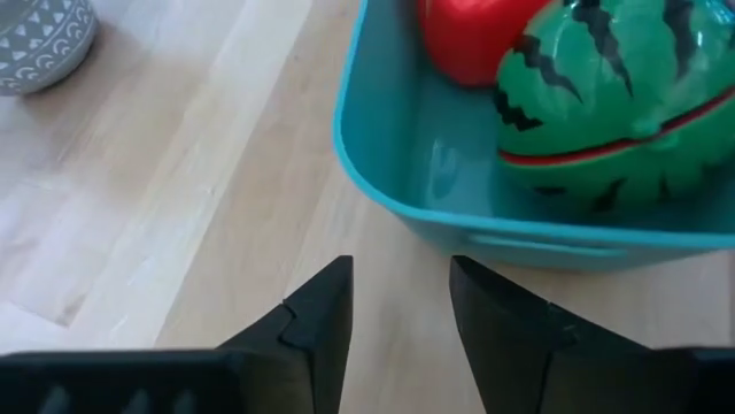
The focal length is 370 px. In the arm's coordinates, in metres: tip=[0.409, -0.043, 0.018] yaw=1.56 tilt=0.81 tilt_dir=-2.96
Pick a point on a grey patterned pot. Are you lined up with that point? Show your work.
Grey patterned pot: pixel (41, 41)
Going straight down, the gripper lands at: (415, 297)
Error right in the image ≈ -0.199 m
Error up in the image ≈ 0.145 m
Image right, in the arm's axes = (cos(yaw), sin(yaw)) = (cos(1.56), sin(1.56)) = (0.011, 1.000)
Image up, in the arm's axes = (-sin(yaw), cos(yaw)) = (-1.000, 0.011)
Move = error right × image right + error up × image up = -0.199 × (0.011, 1.000) + 0.145 × (-1.000, 0.011) = (-0.147, -0.197) m
Goal = tip + move = (0.409, -0.043) + (-0.147, -0.197) = (0.262, -0.240) m
Length of the move = √((-0.147)² + (-0.197)²) = 0.246 m
Lined up (within 0.02 m)? 0.246 ≥ 0.02, so no
